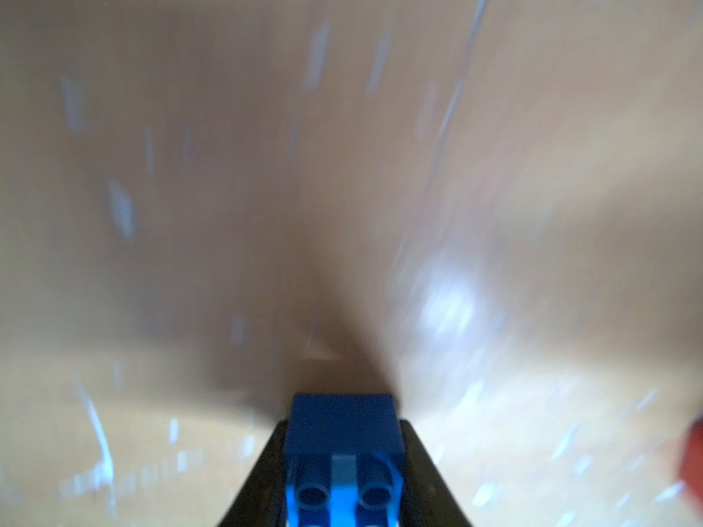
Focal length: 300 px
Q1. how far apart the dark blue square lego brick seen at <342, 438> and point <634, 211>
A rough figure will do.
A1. 9 centimeters

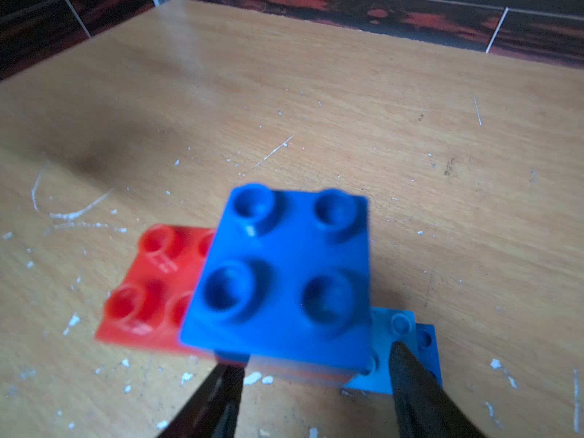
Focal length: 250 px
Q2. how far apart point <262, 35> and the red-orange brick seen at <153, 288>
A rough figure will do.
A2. 46 centimeters

